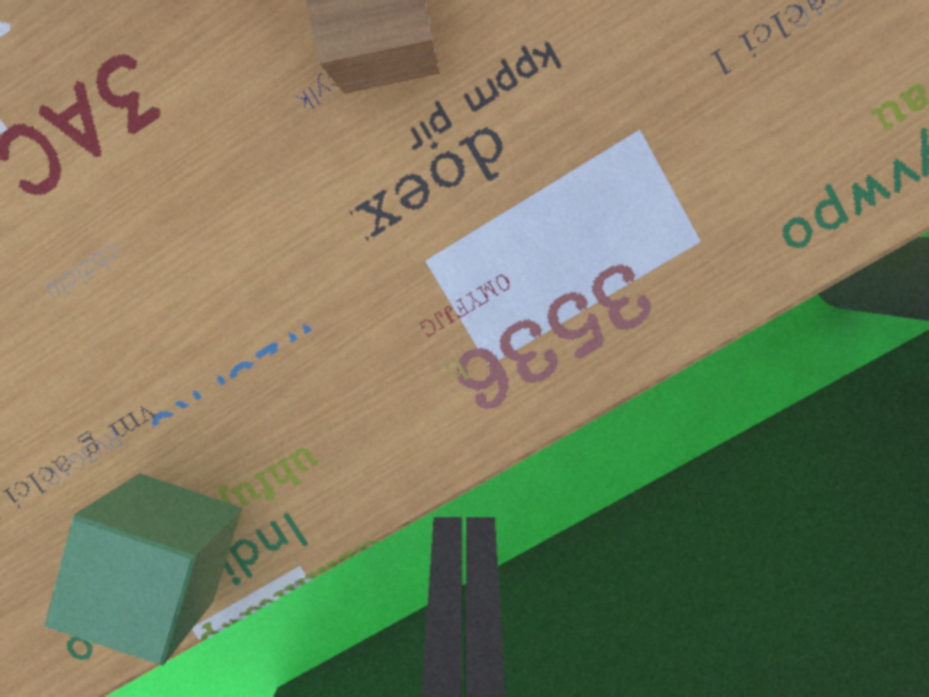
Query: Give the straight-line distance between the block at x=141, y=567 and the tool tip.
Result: ~0.099 m.
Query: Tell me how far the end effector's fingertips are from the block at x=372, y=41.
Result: ~0.122 m.
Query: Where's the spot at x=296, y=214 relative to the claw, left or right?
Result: Left.
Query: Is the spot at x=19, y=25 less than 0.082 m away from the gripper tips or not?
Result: No.
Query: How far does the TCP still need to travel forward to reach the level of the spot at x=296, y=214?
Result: ~0.093 m.
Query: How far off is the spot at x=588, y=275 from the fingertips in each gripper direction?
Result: Right: 0.037 m, then up: 0.026 m, then forward: 0.085 m.
